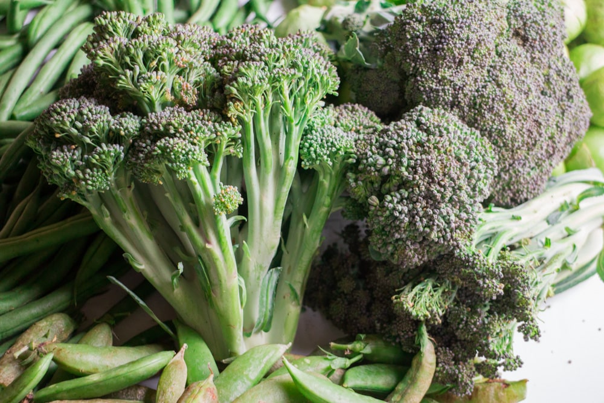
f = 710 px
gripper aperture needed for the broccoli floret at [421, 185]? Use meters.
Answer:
0.081
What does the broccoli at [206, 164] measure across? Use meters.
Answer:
0.184
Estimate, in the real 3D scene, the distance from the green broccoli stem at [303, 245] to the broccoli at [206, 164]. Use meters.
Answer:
0.080
